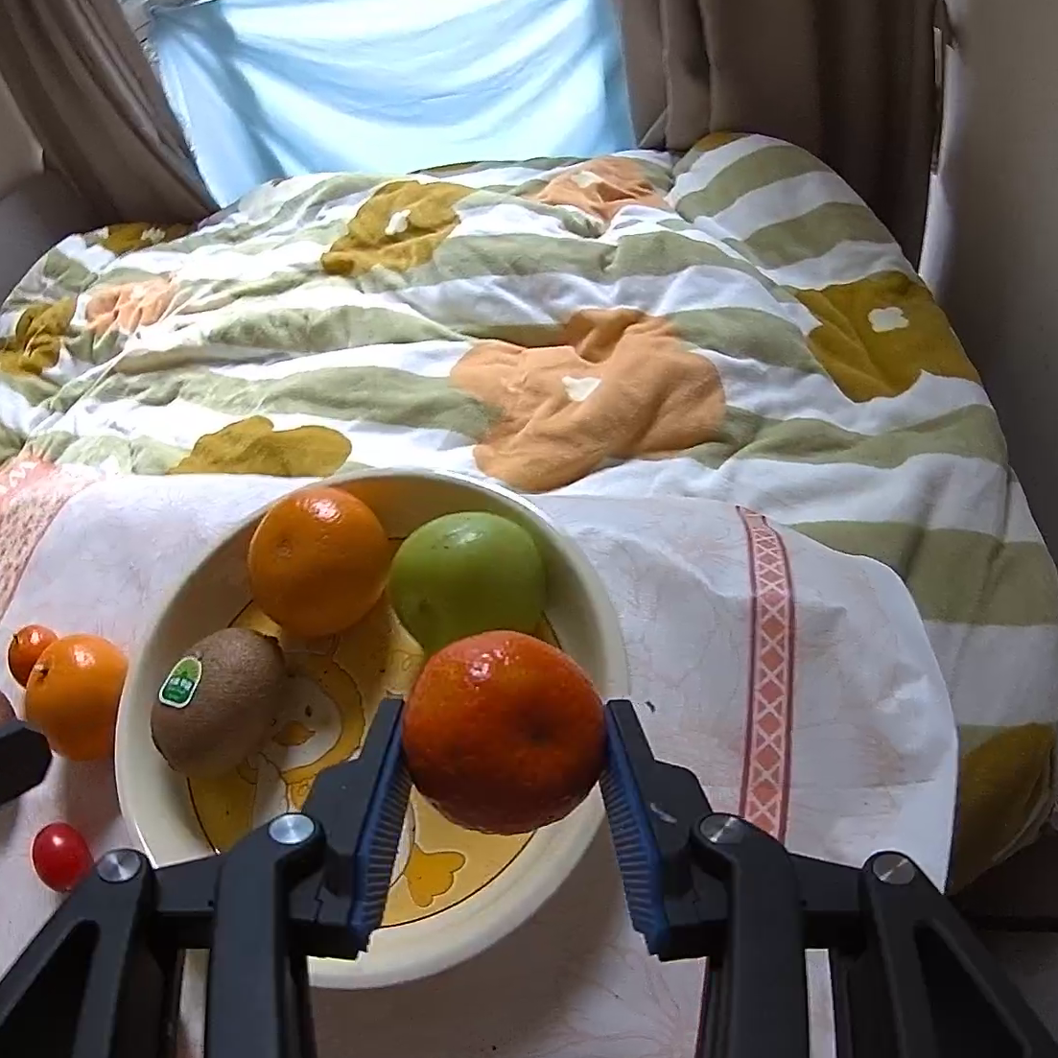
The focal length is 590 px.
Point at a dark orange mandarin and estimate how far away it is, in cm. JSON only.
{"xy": [503, 719], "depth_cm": 9.6}
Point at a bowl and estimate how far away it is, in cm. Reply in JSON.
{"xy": [465, 888], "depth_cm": 17.2}
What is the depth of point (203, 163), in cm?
116.2
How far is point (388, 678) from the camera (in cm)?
22.2
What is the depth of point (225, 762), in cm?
19.0
